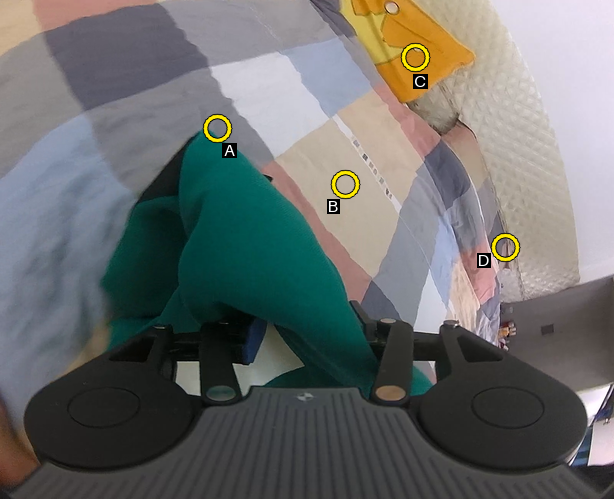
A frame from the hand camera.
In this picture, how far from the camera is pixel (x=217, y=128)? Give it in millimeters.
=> 318 millimetres
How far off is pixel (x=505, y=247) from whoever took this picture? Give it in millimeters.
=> 1059 millimetres
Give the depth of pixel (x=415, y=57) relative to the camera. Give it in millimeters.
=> 727 millimetres
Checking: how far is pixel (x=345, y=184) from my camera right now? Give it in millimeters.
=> 473 millimetres
